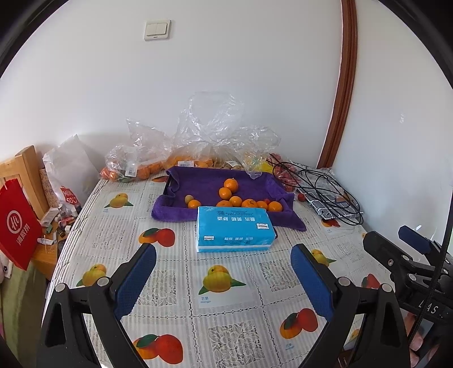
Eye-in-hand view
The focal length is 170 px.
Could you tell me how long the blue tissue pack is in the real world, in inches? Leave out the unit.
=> 6.2
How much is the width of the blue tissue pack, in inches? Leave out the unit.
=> 3.7
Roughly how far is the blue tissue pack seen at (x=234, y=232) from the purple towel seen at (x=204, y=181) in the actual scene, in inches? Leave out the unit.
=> 10.6
